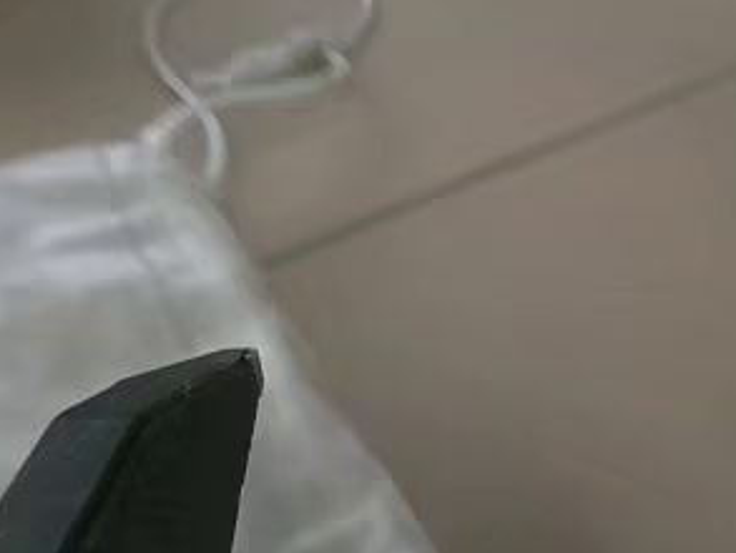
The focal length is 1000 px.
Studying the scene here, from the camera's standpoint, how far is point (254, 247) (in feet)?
0.61

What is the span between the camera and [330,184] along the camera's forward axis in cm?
20.0

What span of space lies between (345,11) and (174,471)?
7.48 inches

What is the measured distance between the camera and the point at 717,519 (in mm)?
127

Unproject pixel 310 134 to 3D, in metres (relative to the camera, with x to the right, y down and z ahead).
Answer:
(-0.011, -0.029, 0.214)

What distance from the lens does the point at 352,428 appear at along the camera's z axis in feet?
0.47

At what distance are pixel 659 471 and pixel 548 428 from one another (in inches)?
0.68

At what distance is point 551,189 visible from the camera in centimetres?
18.8

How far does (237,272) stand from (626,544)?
0.257 ft

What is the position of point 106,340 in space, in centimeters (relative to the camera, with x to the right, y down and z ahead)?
(-3.9, 1.0, 15.9)

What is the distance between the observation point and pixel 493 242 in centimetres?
18.0

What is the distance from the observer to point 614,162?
0.19 m

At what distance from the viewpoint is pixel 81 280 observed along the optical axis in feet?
0.56

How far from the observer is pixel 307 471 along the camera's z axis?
0.433 feet

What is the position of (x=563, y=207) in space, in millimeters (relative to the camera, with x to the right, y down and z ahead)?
(36, -13, 184)

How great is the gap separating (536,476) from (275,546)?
0.04 meters
